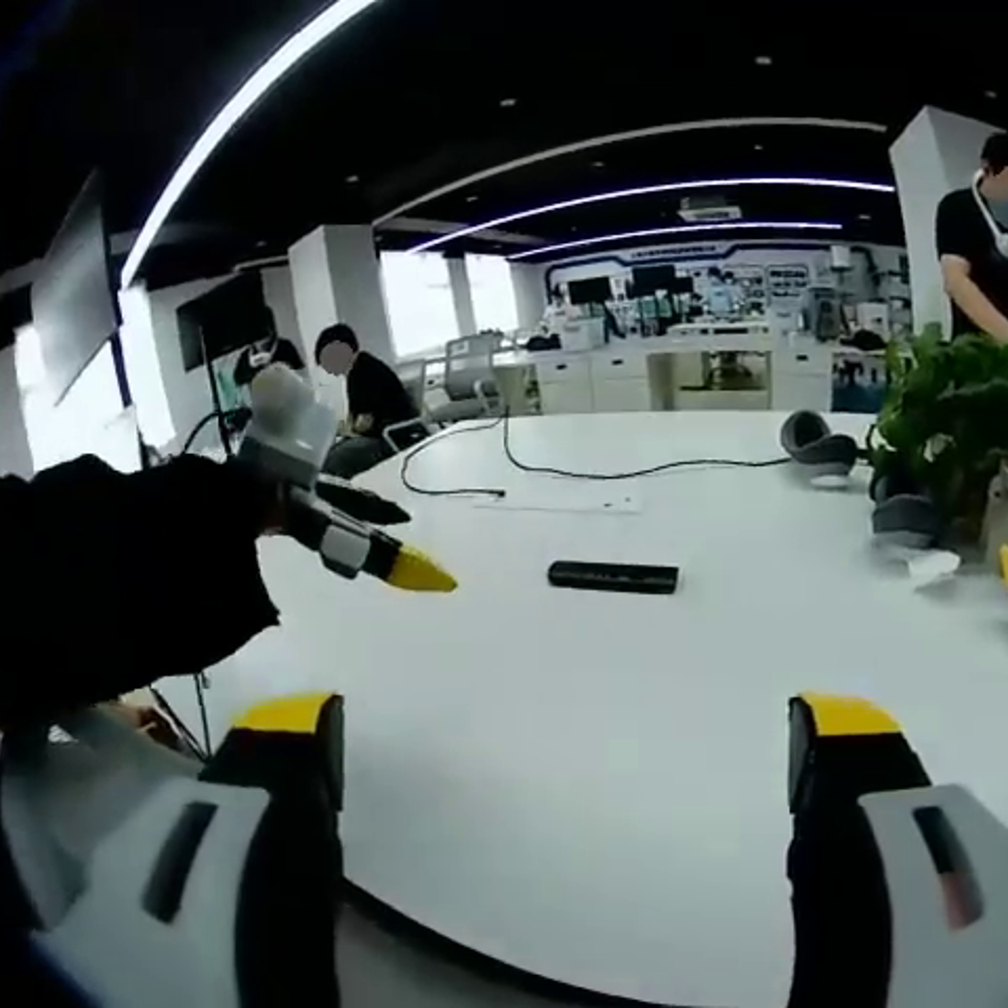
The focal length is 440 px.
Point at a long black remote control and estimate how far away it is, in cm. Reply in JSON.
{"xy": [635, 578], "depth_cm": 47.3}
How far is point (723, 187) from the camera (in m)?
4.21
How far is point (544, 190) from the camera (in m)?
4.14
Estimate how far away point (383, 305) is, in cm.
448.9
